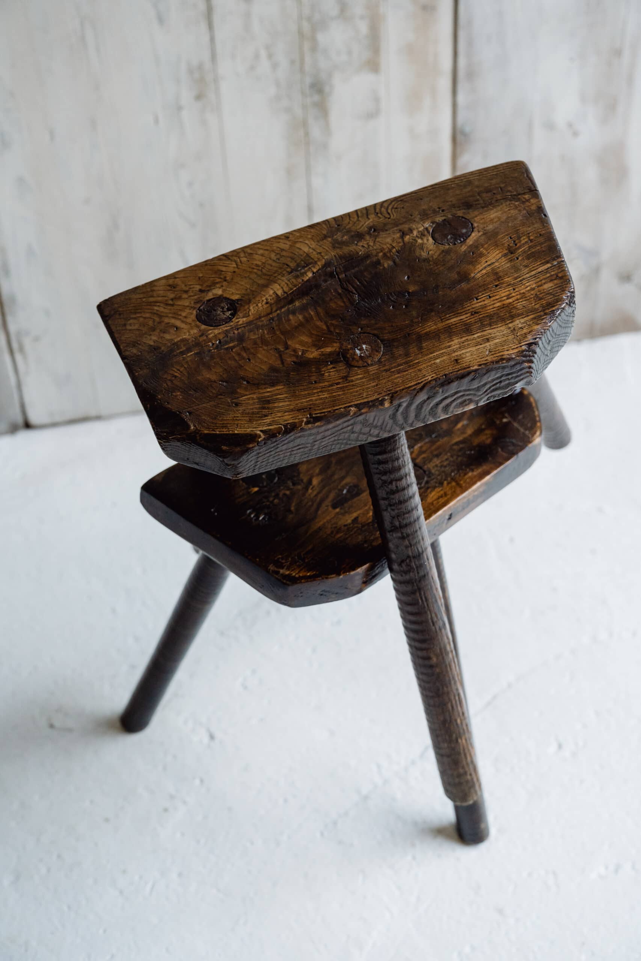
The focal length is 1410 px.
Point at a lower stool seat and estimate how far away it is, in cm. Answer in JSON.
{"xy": [334, 503], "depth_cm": 116.3}
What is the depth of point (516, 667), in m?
1.41
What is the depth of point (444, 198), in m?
1.14
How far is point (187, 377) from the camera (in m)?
1.02
